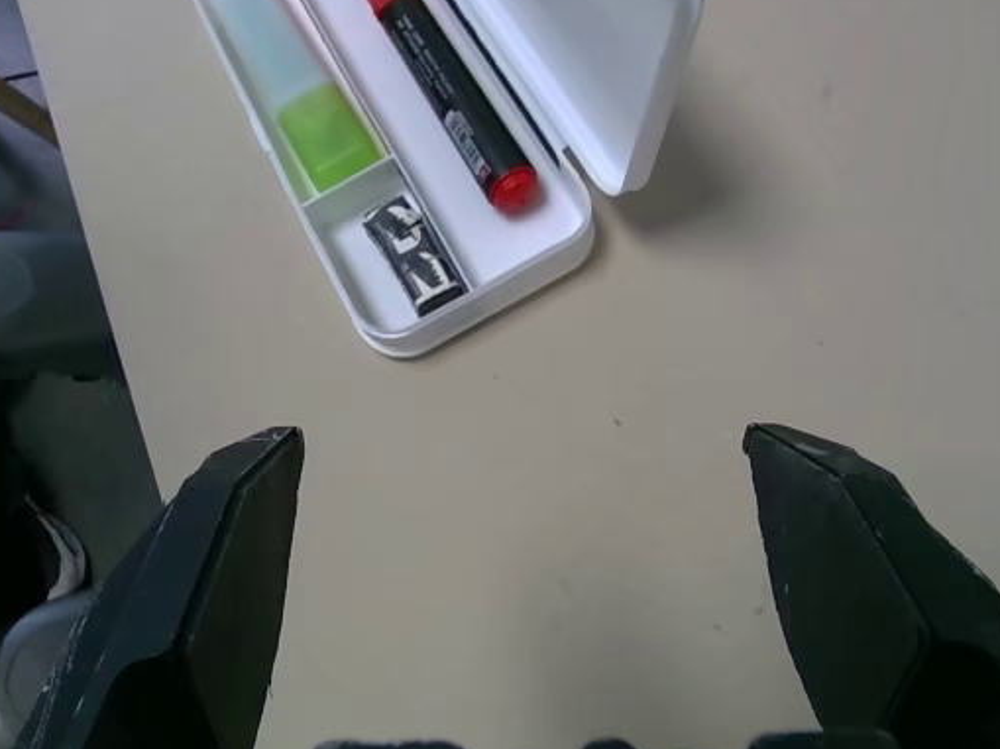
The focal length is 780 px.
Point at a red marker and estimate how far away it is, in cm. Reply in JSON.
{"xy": [505, 175], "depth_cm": 25.0}
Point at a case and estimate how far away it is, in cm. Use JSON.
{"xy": [570, 28], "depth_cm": 22.9}
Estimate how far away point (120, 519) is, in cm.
111.0
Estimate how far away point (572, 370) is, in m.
0.241
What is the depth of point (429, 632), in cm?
22.5
